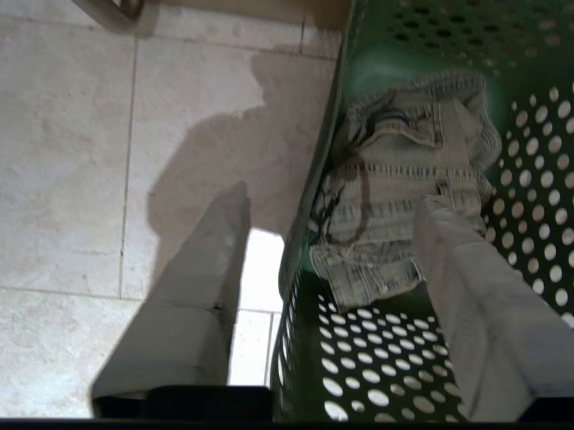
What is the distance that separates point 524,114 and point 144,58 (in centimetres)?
47.4

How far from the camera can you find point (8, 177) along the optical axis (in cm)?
52.0

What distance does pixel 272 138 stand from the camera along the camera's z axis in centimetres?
51.8

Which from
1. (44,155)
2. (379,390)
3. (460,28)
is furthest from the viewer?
(44,155)

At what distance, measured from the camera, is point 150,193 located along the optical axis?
0.524 m

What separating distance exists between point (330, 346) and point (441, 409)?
0.109 metres

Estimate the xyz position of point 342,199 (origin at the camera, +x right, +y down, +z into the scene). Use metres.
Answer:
(0.061, -0.018, 0.427)

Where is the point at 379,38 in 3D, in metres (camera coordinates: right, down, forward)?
(0.109, -0.211, 0.460)

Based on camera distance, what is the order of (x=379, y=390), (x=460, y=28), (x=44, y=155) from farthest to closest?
(x=44, y=155) > (x=460, y=28) > (x=379, y=390)

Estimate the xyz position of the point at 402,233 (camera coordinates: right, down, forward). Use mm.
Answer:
(122, 20, 410)

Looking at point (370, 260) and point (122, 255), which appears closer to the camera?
point (370, 260)

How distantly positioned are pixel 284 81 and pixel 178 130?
0.154m

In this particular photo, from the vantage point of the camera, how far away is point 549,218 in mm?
382

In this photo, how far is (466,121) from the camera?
43.4cm

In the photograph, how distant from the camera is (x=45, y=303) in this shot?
53.5cm

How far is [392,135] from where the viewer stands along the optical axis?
445 mm

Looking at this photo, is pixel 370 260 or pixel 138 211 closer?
pixel 370 260

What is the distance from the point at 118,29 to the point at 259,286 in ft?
1.207

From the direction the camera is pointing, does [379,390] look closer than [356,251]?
Yes

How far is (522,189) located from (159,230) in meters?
0.448

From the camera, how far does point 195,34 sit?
509 millimetres

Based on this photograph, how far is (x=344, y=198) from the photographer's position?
0.427 meters

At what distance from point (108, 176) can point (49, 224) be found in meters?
0.103
